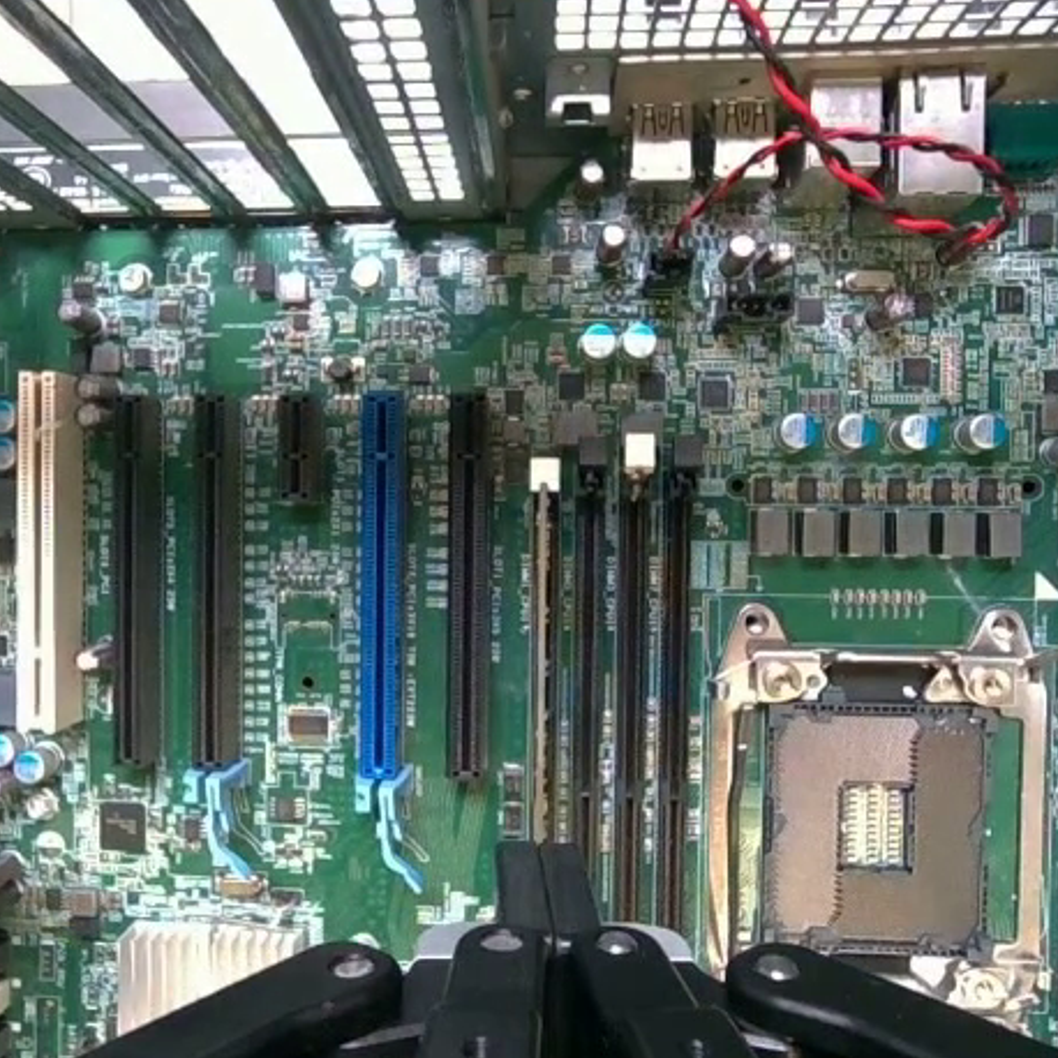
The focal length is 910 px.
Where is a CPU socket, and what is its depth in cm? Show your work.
Position in the image: (878, 821)
Edge pixels: (708, 810), (1045, 810)
Size in pixels = 1045 - 708 = 337 px
Real size ~ 7.7 cm
Distance = focal length * real size / size in pixels = 910 * 7.7 / 337 = 20.8 cm
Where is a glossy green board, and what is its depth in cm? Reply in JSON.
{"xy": [654, 313], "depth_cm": 21.5}
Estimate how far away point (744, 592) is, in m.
0.21
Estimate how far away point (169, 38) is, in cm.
13.8
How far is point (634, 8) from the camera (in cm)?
16.3
